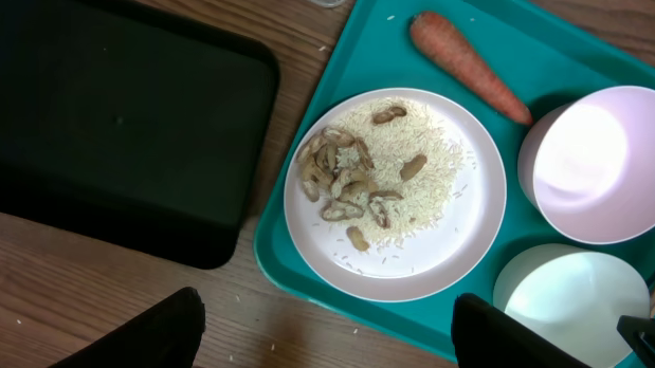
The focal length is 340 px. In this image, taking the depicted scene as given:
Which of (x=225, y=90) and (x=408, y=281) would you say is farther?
(x=408, y=281)

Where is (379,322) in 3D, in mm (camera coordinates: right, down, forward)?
(49, 131, 324)

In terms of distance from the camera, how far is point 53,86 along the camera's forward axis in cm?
29.0

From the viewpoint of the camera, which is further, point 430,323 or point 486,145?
point 430,323

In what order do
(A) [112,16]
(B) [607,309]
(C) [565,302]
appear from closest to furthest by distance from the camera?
(A) [112,16]
(B) [607,309]
(C) [565,302]

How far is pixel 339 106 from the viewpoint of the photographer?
27.0 centimetres

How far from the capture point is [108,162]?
0.996ft

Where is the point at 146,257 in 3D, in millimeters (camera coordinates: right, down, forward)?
(-171, 70, 325)

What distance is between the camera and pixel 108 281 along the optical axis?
331 mm

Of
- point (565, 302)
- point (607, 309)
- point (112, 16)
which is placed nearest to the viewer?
point (112, 16)

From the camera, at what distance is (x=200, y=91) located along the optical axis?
29.0cm

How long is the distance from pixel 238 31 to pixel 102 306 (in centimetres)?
29.3

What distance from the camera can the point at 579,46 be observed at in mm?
271

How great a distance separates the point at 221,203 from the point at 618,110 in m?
0.338

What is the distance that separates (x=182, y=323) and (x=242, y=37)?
0.254 metres

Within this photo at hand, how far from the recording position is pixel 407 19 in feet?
0.905

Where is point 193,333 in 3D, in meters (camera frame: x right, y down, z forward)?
(-0.035, 0.040, 0.090)

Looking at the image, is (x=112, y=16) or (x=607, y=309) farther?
(x=607, y=309)

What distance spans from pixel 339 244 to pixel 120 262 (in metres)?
0.210

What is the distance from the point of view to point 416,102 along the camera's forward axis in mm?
282

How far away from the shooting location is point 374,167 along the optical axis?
288 millimetres

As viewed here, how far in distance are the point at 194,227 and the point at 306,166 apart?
12.3 cm

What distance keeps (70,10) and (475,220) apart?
0.383 metres
